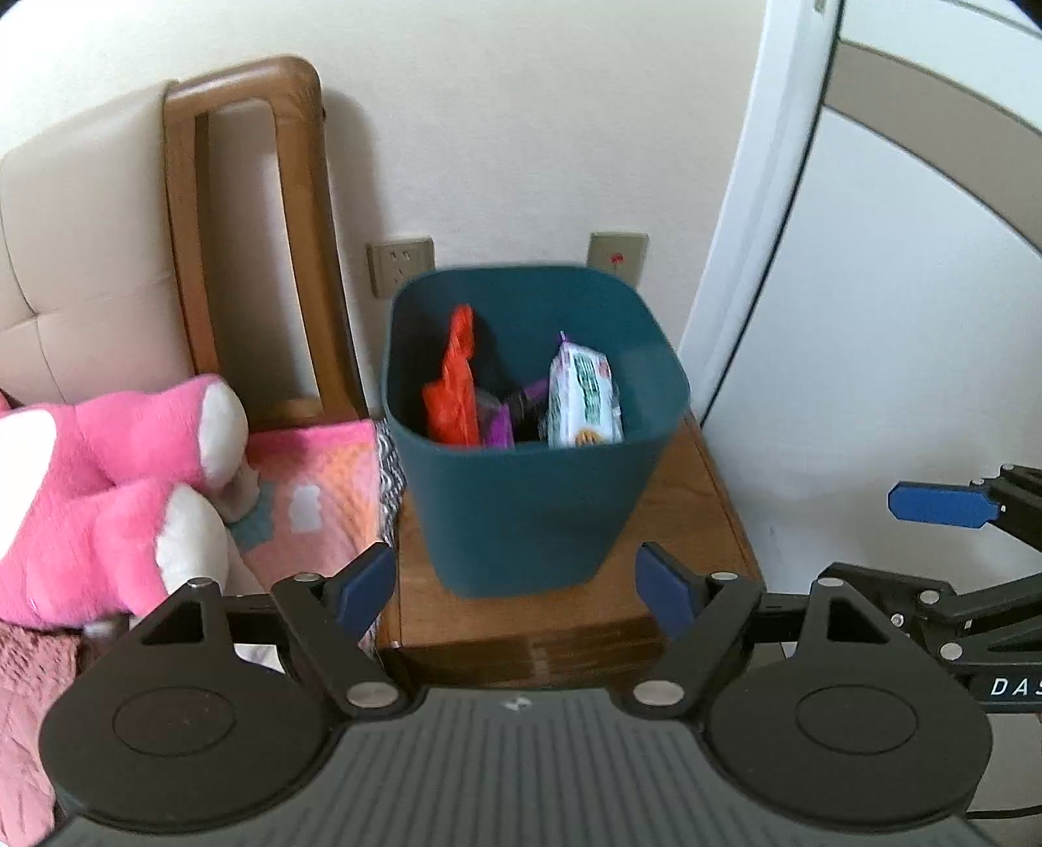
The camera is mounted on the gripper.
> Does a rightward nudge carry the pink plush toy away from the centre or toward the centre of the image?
toward the centre
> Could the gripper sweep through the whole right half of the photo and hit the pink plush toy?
no
